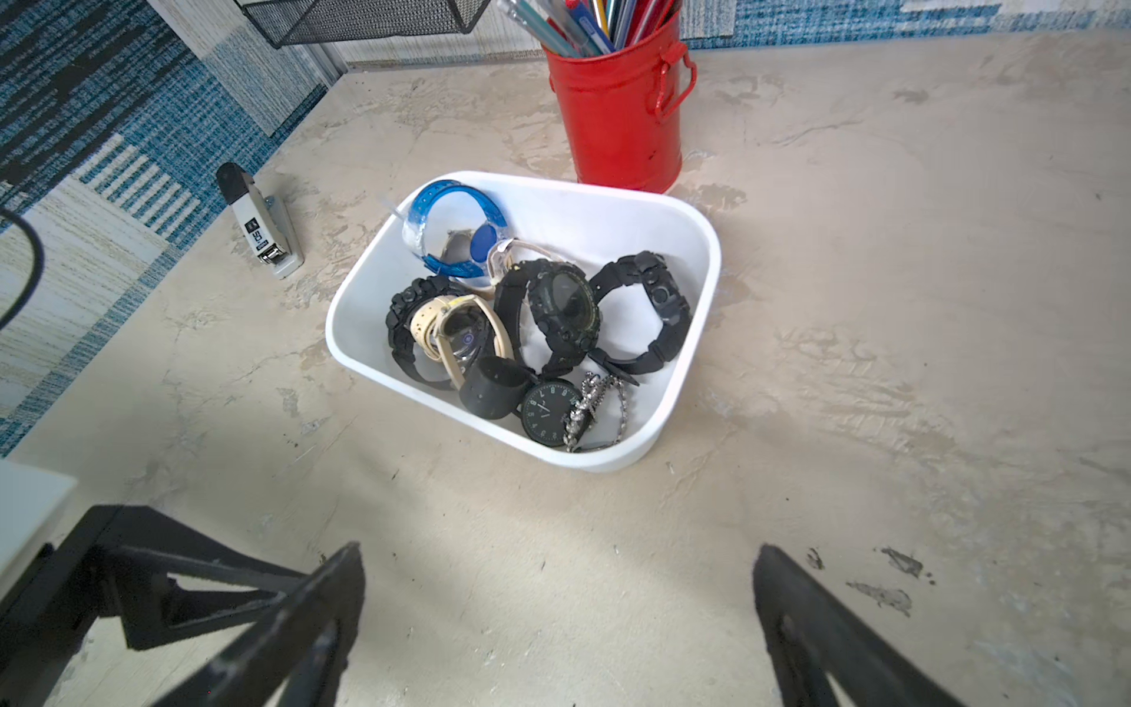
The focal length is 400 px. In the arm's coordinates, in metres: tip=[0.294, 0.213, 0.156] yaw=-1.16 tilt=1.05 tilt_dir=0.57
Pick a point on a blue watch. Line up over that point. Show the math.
Blue watch: pixel (492, 231)
Spot straight below the gripper: (631, 600)
Offset right in the picture: about -0.086 m
Offset up in the picture: about 0.243 m
Picture right, in the arm's axes = (cos(yaw), sin(yaw)) = (cos(-1.16), sin(-1.16)) = (0.399, -0.917)
Picture up, in the arm's axes = (-sin(yaw), cos(yaw)) = (0.917, 0.399)
Move = offset right * picture right + offset up * picture up = -0.086 * (0.399, -0.917) + 0.243 * (0.917, 0.399) = (0.189, 0.176) m
Target = tip + move = (0.294, 0.213) + (0.189, 0.176) = (0.483, 0.389) m
Distance to move = sqrt(0.189^2 + 0.176^2) = 0.258 m
Lined up already (within 0.02 m)? 0.258 >= 0.02, so no
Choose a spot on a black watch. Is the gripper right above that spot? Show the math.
Black watch: pixel (551, 283)
Spot straight below the gripper: (631, 600)
Offset right in the picture: about -0.024 m
Offset up in the picture: about 0.148 m
Picture right, in the arm's axes = (cos(yaw), sin(yaw)) = (cos(-1.16), sin(-1.16)) = (0.399, -0.917)
Picture up, in the arm's axes = (-sin(yaw), cos(yaw)) = (0.917, 0.399)
Move = offset right * picture right + offset up * picture up = -0.024 * (0.399, -0.917) + 0.148 * (0.917, 0.399) = (0.126, 0.081) m
Target = tip + move = (0.294, 0.213) + (0.126, 0.081) = (0.420, 0.294) m
Distance to move = sqrt(0.126^2 + 0.081^2) = 0.150 m
Lined up (within 0.02 m)? 0.150 >= 0.02, so no
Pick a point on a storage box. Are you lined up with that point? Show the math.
Storage box: pixel (598, 224)
Spot straight below the gripper: (631, 600)
Offset right in the picture: about 0.002 m
Offset up in the picture: about 0.216 m
Picture right, in the arm's axes = (cos(yaw), sin(yaw)) = (cos(-1.16), sin(-1.16)) = (0.399, -0.917)
Picture up, in the arm's axes = (-sin(yaw), cos(yaw)) = (0.917, 0.399)
Move = offset right * picture right + offset up * picture up = 0.002 * (0.399, -0.917) + 0.216 * (0.917, 0.399) = (0.199, 0.084) m
Target = tip + move = (0.294, 0.213) + (0.199, 0.084) = (0.493, 0.297) m
Distance to move = sqrt(0.199^2 + 0.084^2) = 0.216 m
Lined up (within 0.02 m)? 0.216 >= 0.02, so no
